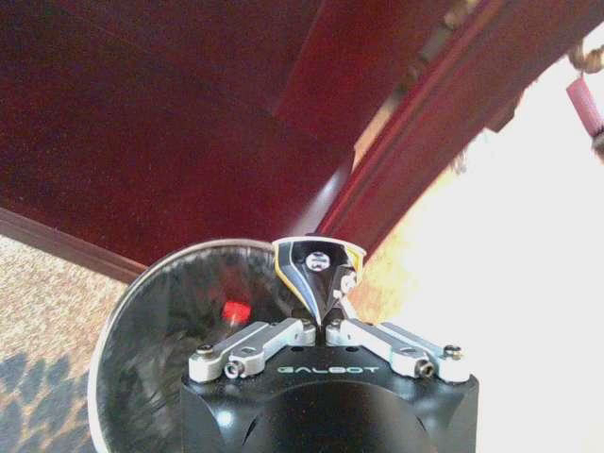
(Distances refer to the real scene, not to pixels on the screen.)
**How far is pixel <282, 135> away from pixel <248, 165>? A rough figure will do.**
About 13 cm.

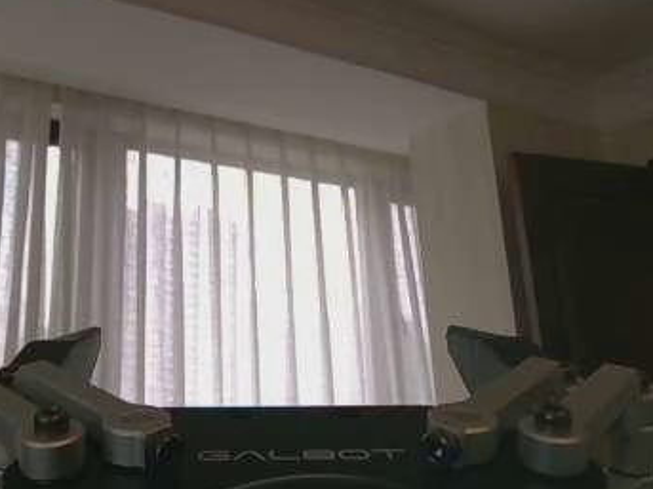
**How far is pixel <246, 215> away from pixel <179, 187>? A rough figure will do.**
About 32 cm.

